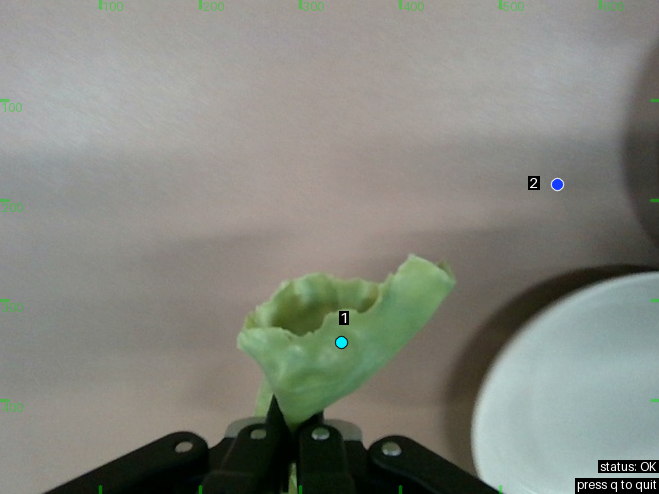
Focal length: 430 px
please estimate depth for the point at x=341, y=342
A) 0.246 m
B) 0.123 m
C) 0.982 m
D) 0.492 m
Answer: B)
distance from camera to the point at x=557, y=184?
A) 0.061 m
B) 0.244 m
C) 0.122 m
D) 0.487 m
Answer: B)
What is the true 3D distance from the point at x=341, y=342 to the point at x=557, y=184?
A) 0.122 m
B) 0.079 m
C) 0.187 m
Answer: C)
